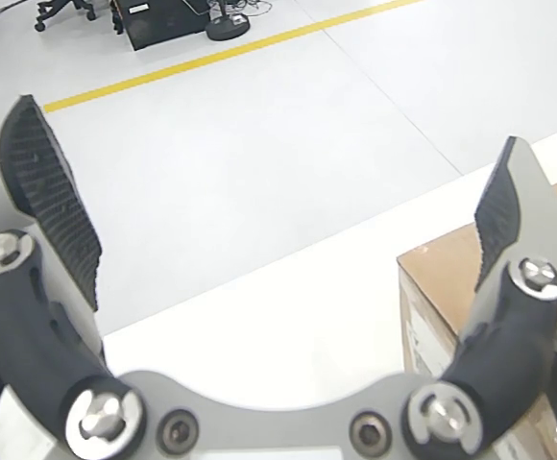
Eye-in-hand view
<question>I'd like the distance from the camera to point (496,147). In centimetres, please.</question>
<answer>148.0</answer>
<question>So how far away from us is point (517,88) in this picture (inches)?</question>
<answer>64.7</answer>
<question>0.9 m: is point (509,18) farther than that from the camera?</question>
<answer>yes</answer>
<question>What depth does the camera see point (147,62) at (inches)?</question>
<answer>91.6</answer>
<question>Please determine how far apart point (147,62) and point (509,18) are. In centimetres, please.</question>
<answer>183.9</answer>
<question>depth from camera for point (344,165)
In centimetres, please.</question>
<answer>156.6</answer>
